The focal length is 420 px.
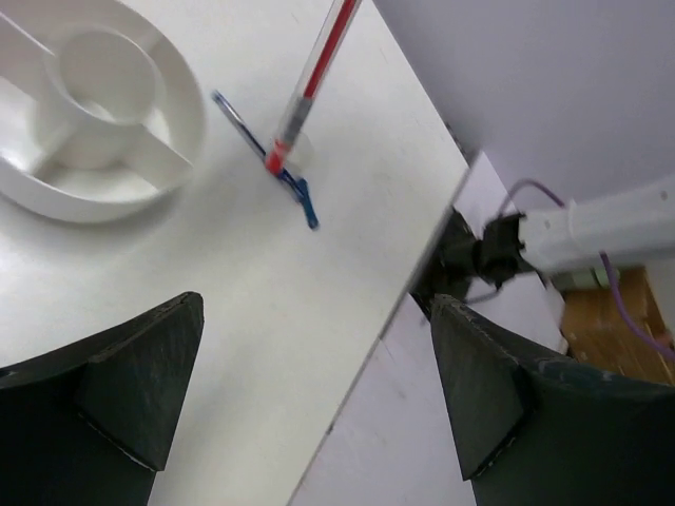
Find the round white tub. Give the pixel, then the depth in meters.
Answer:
(186, 97), 0.326 meters

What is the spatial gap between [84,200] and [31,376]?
217 millimetres

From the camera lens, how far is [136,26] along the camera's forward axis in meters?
0.30

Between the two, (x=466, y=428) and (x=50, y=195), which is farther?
(x=50, y=195)

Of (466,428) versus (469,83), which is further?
(469,83)

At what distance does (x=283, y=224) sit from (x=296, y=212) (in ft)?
0.09

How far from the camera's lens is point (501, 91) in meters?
0.72

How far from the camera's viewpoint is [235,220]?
1.411 ft

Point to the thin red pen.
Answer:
(317, 72)

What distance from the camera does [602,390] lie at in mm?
63

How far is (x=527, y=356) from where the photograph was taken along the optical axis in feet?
0.29

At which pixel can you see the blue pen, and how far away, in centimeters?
(244, 125), 45.1 centimeters

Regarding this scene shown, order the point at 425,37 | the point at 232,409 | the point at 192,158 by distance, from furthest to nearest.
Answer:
the point at 425,37
the point at 232,409
the point at 192,158

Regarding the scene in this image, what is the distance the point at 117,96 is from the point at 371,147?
37.7 centimetres

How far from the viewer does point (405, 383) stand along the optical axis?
563 mm

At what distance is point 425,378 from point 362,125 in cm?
37.3

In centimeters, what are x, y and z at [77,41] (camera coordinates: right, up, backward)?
(-15.2, 13.0, -24.6)

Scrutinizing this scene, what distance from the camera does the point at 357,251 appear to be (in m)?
0.54

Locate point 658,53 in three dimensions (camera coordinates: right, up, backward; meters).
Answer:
(0.470, 0.291, -0.586)

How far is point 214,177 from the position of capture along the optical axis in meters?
0.42
